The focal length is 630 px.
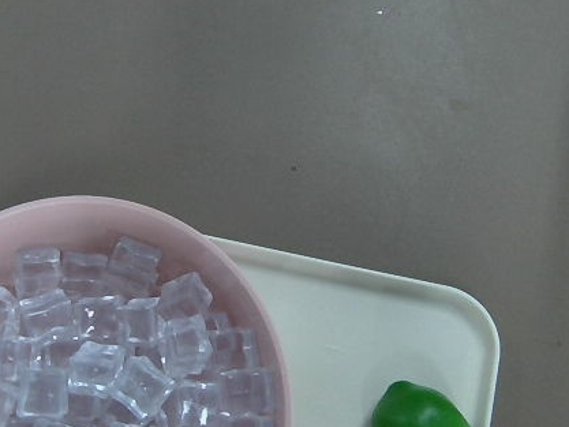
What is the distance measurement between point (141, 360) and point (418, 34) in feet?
0.901

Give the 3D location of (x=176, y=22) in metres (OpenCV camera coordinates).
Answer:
(-0.073, -0.129, 0.424)

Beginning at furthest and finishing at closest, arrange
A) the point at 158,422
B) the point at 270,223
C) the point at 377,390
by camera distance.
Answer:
the point at 270,223, the point at 377,390, the point at 158,422

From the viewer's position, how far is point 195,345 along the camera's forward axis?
306 millimetres

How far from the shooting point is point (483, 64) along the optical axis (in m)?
0.423

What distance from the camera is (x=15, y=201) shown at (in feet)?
1.284

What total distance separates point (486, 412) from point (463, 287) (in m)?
0.073

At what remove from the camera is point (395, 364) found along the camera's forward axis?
0.373 meters

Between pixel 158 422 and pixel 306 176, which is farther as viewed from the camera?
pixel 306 176

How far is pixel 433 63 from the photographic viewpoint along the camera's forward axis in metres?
0.422

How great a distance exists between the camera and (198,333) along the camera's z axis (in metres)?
0.307

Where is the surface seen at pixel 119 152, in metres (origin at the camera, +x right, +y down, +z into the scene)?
(-0.106, -0.040, 0.401)

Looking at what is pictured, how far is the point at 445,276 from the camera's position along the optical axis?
389 millimetres

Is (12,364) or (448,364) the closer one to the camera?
(12,364)

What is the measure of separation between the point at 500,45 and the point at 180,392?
29.9 cm

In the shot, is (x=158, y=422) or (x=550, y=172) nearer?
(x=158, y=422)

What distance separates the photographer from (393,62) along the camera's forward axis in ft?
1.383

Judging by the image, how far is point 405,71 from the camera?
1.378 ft

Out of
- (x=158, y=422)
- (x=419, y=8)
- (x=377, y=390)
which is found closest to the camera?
(x=158, y=422)

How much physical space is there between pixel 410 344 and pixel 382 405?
0.163 ft

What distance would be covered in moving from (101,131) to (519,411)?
0.305 metres

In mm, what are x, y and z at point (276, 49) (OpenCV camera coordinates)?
(-6, -108, 422)
